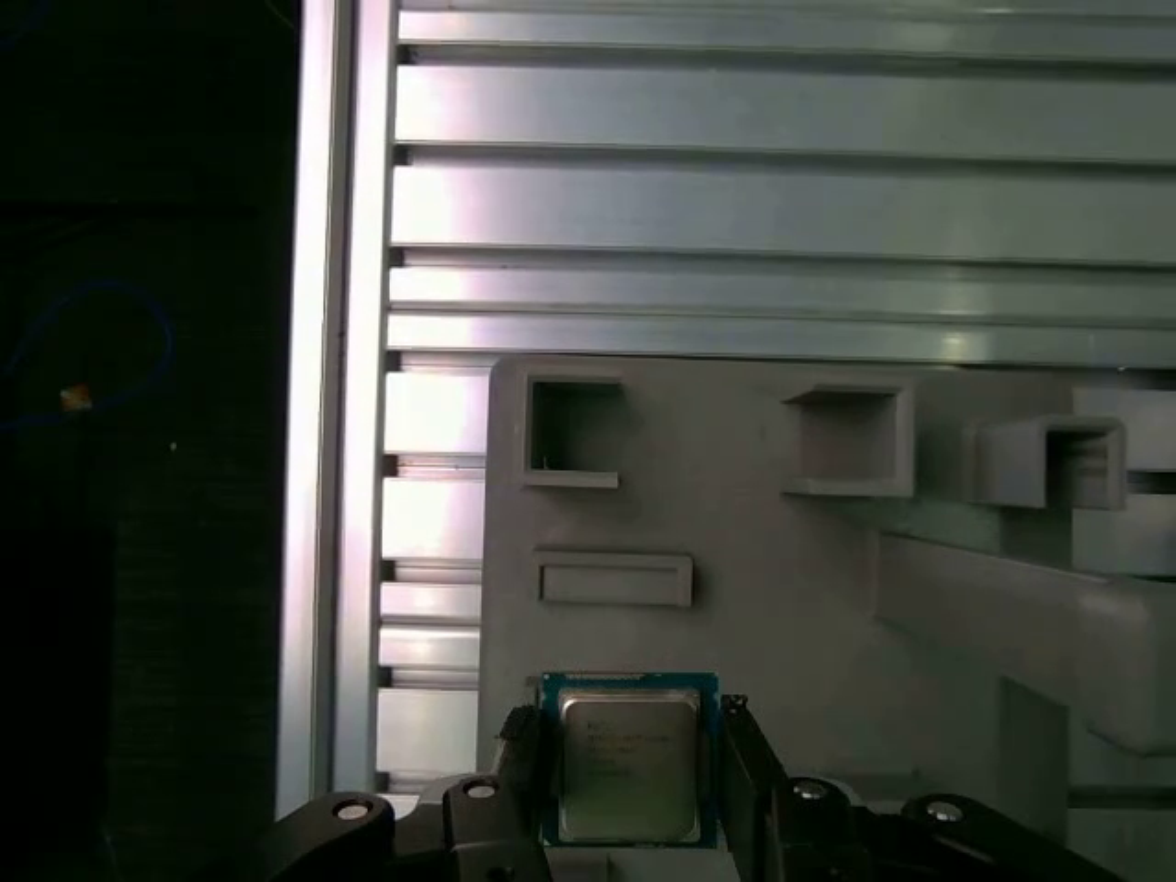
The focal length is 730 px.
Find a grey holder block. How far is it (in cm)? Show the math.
Position in the image: (851, 430)
Endpoints: (848, 495), (850, 383)
Size in the image = sqrt((850 - 848)^2 + (495 - 383)^2) = 112 px
True size ≈ 3.7 cm
Distance from the camera = focal length * true size / size in the image = 730 * 3.7 / 112 = 24.1 cm
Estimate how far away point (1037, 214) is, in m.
0.277
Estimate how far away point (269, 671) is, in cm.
110.9
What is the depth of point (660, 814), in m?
0.147
